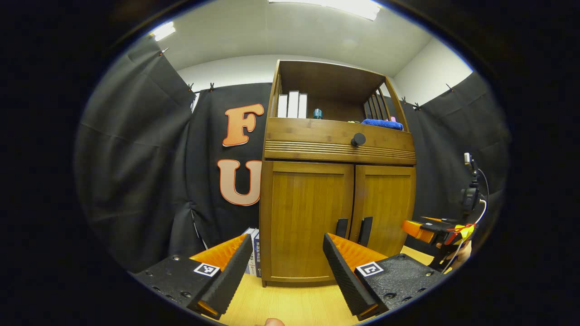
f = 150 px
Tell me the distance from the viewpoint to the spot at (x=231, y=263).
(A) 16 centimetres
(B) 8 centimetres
B
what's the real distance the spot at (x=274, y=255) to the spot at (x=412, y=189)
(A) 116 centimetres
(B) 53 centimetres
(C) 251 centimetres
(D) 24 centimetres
B
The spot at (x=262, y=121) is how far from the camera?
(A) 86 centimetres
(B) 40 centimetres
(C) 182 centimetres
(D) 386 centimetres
A
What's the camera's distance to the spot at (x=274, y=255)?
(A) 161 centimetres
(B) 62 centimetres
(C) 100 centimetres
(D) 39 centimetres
D
